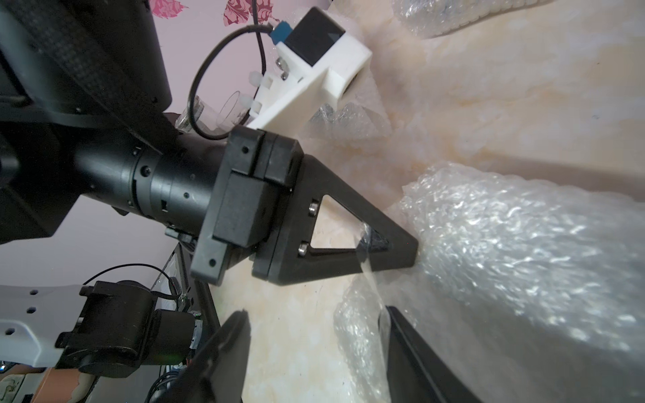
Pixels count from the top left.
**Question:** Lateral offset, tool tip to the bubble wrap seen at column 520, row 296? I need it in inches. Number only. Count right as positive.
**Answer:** 3.4

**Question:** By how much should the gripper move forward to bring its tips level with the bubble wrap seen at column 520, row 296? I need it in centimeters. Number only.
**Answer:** 0.6

